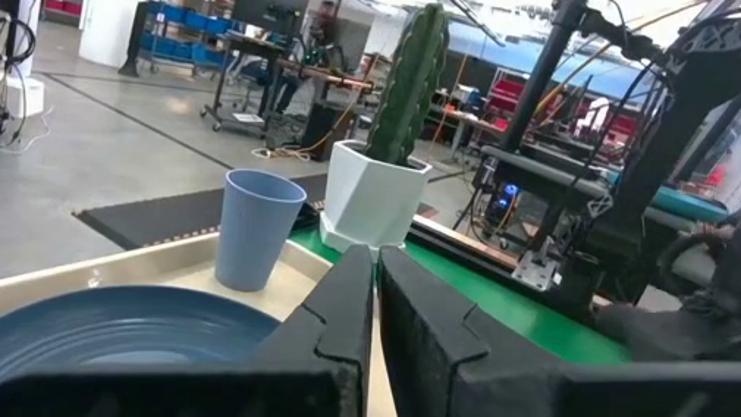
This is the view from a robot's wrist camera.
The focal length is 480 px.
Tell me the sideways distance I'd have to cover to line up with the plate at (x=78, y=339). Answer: 18.7 centimetres to the left, roughly.
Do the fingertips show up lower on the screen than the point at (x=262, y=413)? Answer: No.
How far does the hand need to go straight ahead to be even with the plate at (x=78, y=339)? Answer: Something like 17.4 centimetres.
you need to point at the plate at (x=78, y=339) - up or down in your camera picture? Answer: The answer is down.
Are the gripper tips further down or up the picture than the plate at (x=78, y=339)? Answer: In the picture, the gripper tips appear further up.
